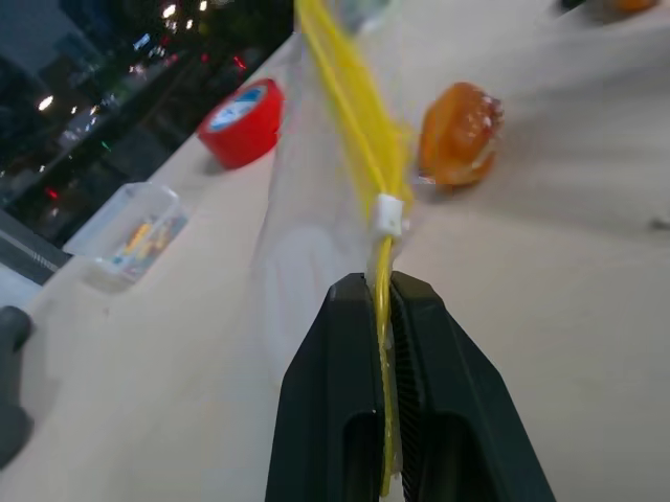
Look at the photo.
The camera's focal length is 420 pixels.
Looking at the picture, what's the actual width of the snack, in centimetres? Number only. 4.5
